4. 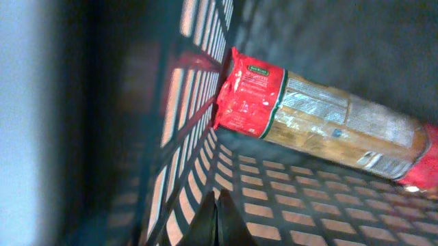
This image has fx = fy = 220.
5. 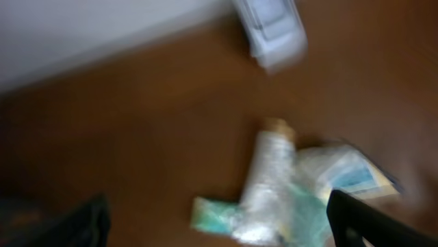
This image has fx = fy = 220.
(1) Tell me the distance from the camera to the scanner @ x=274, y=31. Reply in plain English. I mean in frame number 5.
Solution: Depth: 38.9 cm.
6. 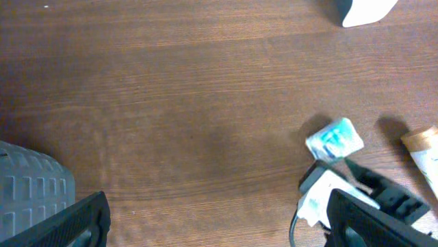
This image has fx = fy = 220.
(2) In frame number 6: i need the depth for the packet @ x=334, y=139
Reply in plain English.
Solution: About 34.6 cm.
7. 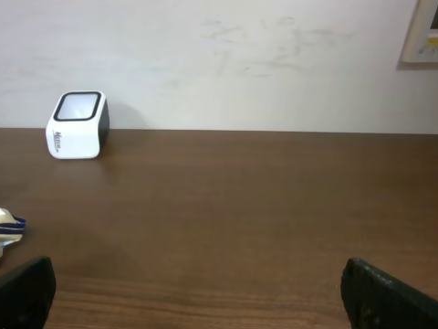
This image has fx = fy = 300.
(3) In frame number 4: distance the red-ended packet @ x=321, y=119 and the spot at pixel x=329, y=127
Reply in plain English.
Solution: Around 1.4 cm.
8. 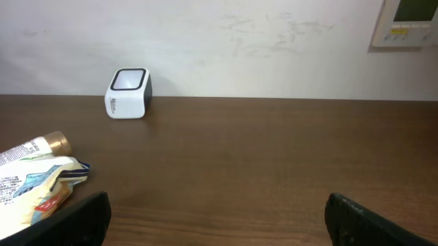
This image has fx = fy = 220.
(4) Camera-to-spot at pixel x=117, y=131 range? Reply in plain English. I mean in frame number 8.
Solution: Its depth is about 48.0 cm.
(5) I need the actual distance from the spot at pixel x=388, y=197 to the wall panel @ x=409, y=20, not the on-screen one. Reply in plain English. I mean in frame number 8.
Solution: That's roughly 43.0 cm.
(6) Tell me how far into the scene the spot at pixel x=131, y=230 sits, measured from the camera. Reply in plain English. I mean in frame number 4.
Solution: Depth: 8.5 cm.
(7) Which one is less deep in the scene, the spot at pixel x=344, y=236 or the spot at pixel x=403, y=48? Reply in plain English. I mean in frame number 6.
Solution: The spot at pixel x=344, y=236 is the nearer one.
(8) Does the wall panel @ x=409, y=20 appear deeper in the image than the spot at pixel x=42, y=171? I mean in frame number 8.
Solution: Yes.
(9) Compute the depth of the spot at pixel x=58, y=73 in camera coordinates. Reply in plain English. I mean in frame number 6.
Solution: 39.3 cm or so.
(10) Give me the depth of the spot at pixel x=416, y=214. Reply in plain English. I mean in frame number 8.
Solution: 29.0 cm.
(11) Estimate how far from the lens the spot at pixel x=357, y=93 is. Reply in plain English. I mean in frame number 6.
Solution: The depth is 40.2 cm.
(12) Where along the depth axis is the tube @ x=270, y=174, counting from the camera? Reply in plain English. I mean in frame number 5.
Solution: Looks like 38.1 cm.
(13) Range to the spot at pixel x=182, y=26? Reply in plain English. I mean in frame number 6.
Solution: Approximately 42.4 cm.
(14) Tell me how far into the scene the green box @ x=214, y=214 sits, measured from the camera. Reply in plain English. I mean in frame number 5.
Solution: About 39.5 cm.
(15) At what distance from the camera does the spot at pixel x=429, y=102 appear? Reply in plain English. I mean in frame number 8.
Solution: About 59.7 cm.
